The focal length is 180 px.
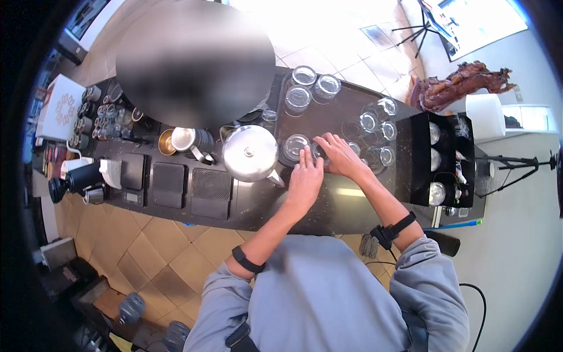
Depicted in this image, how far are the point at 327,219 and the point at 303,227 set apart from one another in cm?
10.0

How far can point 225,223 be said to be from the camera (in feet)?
1.824

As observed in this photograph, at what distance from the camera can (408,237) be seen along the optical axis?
34.5 cm

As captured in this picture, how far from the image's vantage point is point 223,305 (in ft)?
0.842

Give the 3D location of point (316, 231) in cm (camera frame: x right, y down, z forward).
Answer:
(7.2, 19.1, 63.1)

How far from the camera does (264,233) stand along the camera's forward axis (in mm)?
369

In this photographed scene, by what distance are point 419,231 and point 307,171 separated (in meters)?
0.314

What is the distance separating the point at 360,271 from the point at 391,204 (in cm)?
16.6

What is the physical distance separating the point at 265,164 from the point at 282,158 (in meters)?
0.197

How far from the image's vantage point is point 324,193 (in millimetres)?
662

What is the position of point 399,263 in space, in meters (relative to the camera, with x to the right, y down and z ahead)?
(0.229, 0.189, 0.322)

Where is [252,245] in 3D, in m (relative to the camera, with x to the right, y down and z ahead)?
(-0.094, 0.143, 0.359)

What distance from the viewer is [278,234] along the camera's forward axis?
1.253 feet

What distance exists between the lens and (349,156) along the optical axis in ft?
1.445

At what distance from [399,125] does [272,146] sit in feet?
2.171

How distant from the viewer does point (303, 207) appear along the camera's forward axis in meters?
0.395

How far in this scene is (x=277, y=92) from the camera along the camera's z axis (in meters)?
0.580

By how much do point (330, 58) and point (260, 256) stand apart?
73.56 inches
